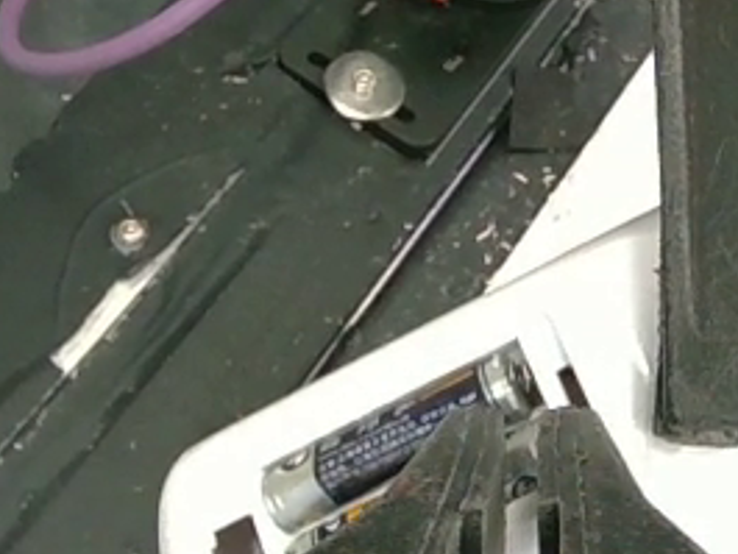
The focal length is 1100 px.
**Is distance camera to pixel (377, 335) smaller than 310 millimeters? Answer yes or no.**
No

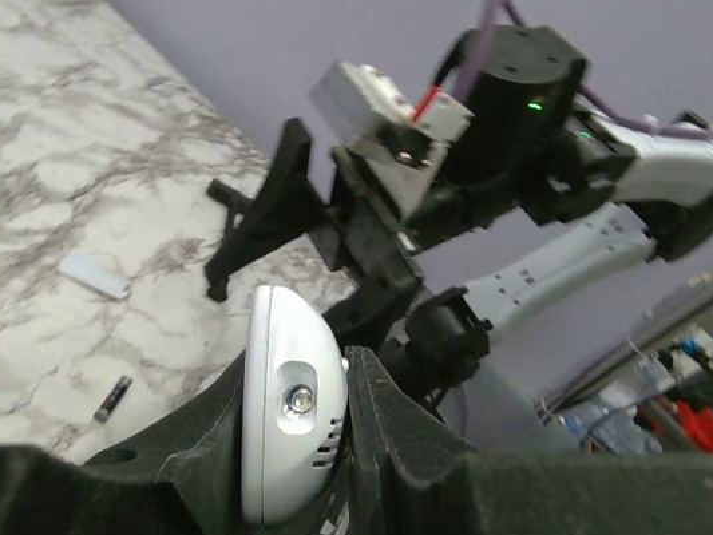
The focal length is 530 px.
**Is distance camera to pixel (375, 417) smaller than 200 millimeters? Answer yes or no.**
Yes

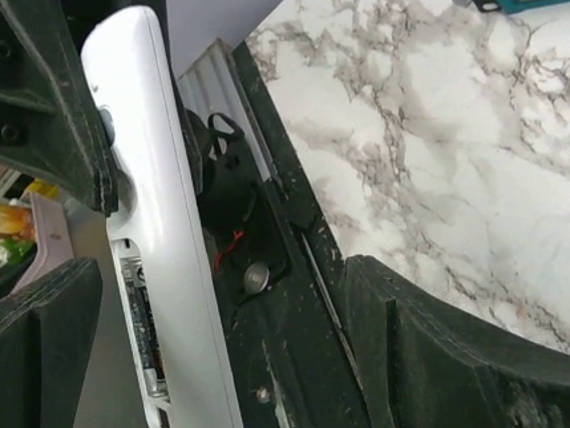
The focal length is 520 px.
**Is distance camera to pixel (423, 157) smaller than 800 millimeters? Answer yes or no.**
Yes

